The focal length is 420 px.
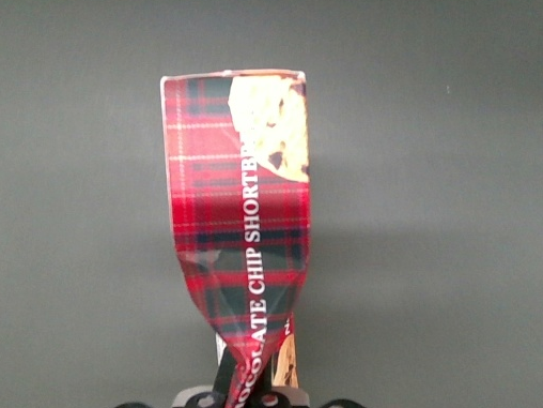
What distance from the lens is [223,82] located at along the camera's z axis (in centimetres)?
10.5

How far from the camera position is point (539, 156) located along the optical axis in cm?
30.3

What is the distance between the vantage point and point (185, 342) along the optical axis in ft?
0.969

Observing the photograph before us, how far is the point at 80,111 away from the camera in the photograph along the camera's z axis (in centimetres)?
28.8

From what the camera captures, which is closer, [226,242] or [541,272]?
[226,242]

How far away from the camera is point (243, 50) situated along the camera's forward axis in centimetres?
29.1

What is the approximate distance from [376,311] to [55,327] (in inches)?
9.30

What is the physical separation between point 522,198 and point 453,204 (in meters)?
0.052

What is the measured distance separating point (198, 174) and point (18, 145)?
9.50 inches

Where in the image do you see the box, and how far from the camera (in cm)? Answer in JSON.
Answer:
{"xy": [243, 217], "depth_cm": 10.7}

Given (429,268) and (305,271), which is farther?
(429,268)

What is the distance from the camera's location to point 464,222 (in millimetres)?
304

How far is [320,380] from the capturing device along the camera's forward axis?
1.005 ft

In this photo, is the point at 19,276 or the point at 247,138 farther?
the point at 19,276

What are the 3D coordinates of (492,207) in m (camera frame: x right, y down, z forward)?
(0.163, 0.002, 0.304)

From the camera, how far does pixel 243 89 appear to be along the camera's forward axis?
0.345ft

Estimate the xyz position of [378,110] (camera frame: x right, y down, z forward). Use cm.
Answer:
(7.6, -6.5, 29.7)

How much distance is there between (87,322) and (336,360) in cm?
18.6
